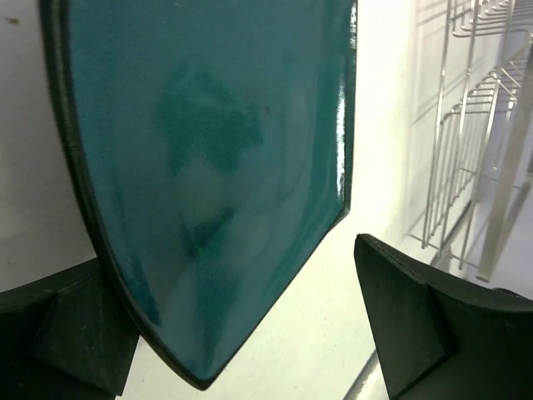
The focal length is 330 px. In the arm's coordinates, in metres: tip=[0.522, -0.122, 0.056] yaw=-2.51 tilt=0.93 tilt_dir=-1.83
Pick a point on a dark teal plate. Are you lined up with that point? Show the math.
Dark teal plate: at (204, 112)
Where the gripper would land if lowered vertically: (195, 213)
Error right in the picture ≈ 0.002 m
Error up in the picture ≈ 0.054 m
Picture right, in the arm's axes = (cos(yaw), sin(yaw)) = (cos(-2.51), sin(-2.51)) = (-0.807, -0.590)
Picture up, in the arm's axes = (-sin(yaw), cos(yaw)) = (0.590, -0.807)
Move = error right * picture right + error up * picture up = 0.002 * (-0.807, -0.590) + 0.054 * (0.590, -0.807) = (0.030, -0.045) m
Target = tip + move = (0.522, -0.122) + (0.030, -0.045) = (0.552, -0.167) m
Length of the move = sqrt(0.030^2 + (-0.045)^2) = 0.054 m
Lined up (within 0.02 m)? 0.054 >= 0.02, so no
